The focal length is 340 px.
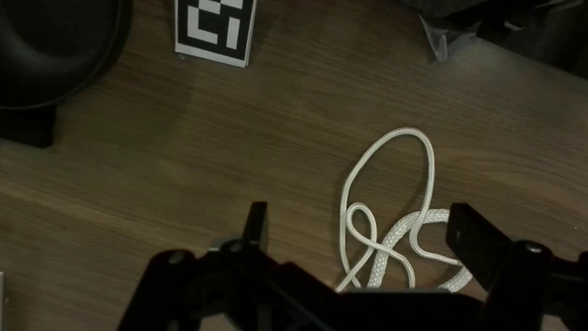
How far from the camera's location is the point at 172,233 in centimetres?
35.6

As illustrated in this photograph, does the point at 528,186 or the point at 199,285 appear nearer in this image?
the point at 199,285

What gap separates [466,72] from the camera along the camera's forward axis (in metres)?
0.31

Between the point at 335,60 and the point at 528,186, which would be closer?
the point at 335,60

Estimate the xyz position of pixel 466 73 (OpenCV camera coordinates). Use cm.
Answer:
(16.0, -8.7, 31.3)

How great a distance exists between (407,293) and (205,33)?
274 mm

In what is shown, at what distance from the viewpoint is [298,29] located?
30.0 cm

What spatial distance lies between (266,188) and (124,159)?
0.14 m

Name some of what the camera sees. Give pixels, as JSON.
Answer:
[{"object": "ropes", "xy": [380, 264]}]

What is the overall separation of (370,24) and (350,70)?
42mm

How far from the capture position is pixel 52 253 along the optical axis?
361mm

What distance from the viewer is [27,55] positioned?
0.982 feet

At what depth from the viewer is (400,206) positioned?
0.35 m

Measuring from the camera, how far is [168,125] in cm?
32.3

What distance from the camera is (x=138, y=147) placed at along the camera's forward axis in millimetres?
329

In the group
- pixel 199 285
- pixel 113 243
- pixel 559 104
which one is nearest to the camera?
pixel 199 285

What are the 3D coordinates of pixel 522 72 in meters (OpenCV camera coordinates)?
(0.211, -0.088, 0.314)

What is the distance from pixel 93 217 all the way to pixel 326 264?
0.819 feet
